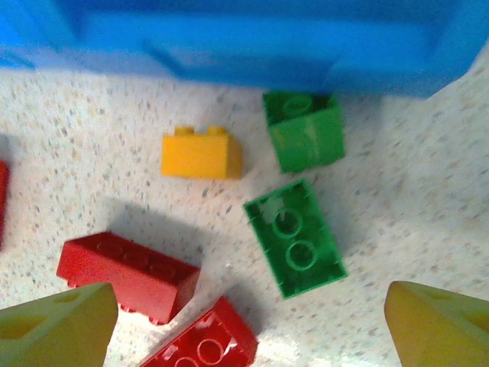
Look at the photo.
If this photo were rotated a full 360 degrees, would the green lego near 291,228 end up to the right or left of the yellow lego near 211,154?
right

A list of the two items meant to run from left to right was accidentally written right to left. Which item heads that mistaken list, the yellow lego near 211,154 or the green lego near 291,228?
the green lego

